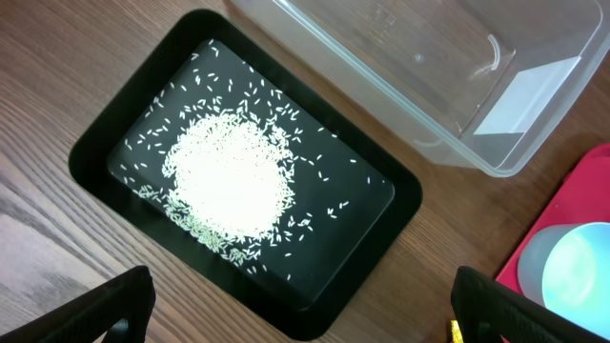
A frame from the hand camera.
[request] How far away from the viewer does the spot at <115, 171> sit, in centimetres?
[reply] 29.2 centimetres, roughly.
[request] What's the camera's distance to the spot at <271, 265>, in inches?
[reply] Maybe 12.2 inches.
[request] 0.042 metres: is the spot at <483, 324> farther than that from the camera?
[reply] yes
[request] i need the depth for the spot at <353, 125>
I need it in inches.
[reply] The depth is 11.0 inches.
